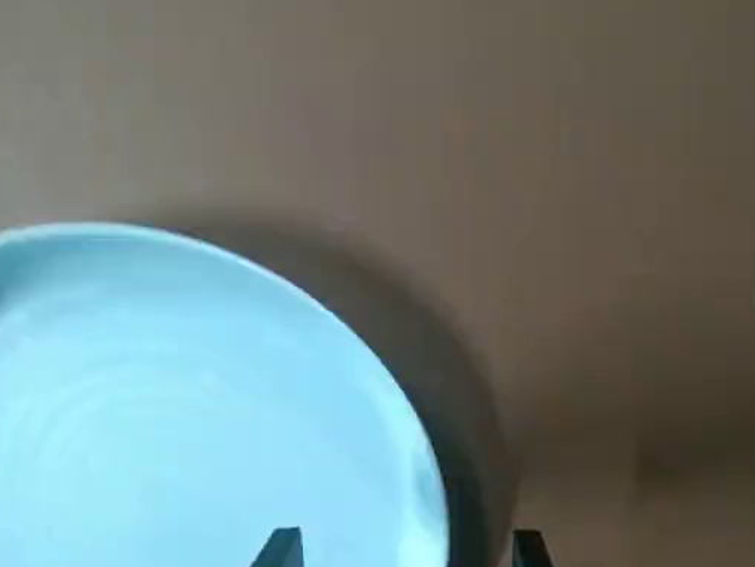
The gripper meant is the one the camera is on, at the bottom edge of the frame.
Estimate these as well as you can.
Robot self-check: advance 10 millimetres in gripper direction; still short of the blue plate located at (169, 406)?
Yes

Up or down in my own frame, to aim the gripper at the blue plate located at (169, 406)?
Up

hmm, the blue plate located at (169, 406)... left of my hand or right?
Left

